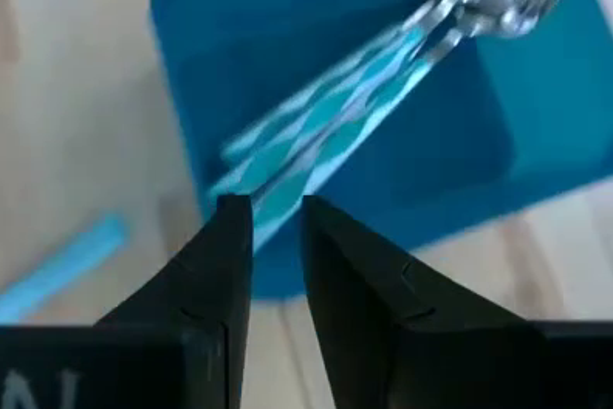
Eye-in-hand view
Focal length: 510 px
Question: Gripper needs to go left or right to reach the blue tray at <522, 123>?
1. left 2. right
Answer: 2

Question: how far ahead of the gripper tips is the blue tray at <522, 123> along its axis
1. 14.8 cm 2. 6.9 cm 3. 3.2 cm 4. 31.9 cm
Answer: 1

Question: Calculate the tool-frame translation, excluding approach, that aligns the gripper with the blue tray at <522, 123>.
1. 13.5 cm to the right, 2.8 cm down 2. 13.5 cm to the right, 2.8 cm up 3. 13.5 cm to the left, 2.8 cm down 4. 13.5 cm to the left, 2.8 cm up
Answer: 1

